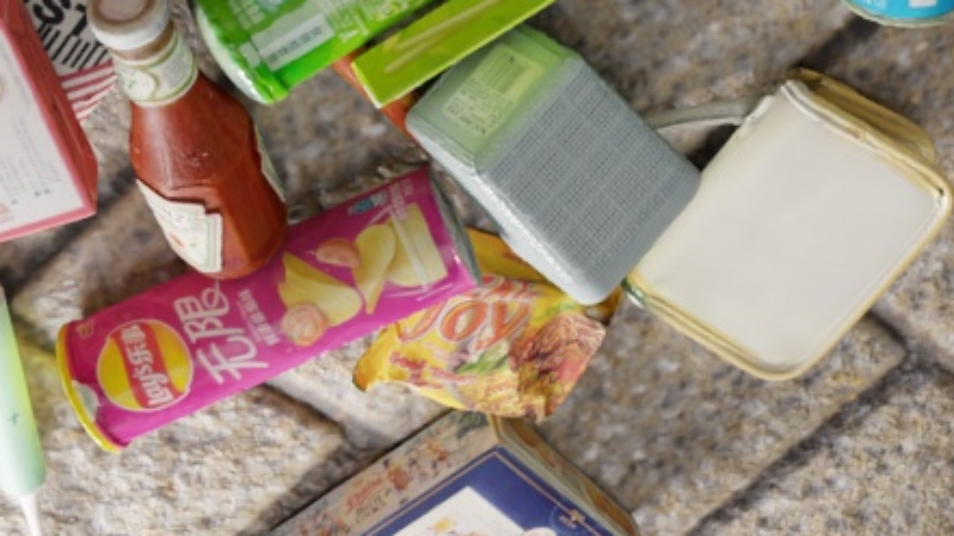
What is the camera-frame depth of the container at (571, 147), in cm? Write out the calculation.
Edges: (456, 65), (648, 252)
True size parallel to the image plane ≈ 13.3 cm
Size in the image = √((648 - 456)² + (252 - 65)²) = 268 px
Focal length ≈ 1990 px
Distance = focal length · true size / size in the image = 1990 · 13.3 / 268 = 98.8 cm
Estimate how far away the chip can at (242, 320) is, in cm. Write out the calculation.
Edges: (67, 396), (457, 218)
True size parallel to the image plane ≈ 22.0 cm
Size in the image = √((457 - 67)² + (396 - 218)²) = 429 px
Distance = focal length · true size / size in the image = 1990 · 22.0 / 429 = 102.1 cm
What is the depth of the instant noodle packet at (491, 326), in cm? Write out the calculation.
Edges: (383, 327), (559, 408)
True size parallel to the image plane ≈ 10.7 cm
Size in the image = √((559 - 383)² + (408 - 327)²) = 194 px
Distance = focal length · true size / size in the image = 1990 · 10.7 / 194 = 109.8 cm
